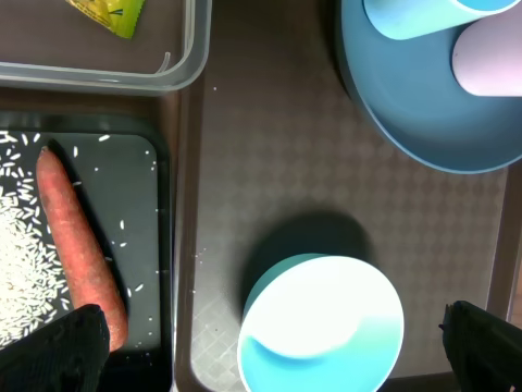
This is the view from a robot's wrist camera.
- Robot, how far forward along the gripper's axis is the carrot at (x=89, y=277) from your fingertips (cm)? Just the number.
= 10.2
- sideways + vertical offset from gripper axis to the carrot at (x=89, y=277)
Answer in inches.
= left: 4.4, down: 2.7
